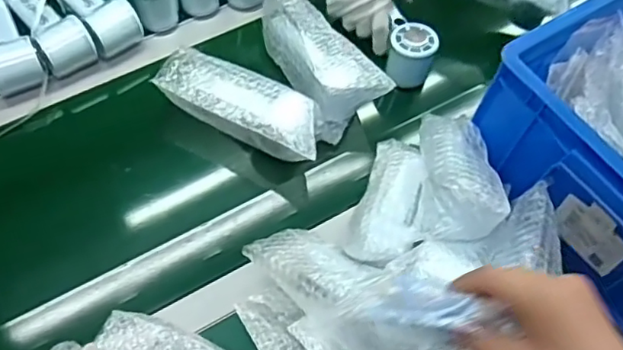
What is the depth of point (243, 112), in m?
0.65
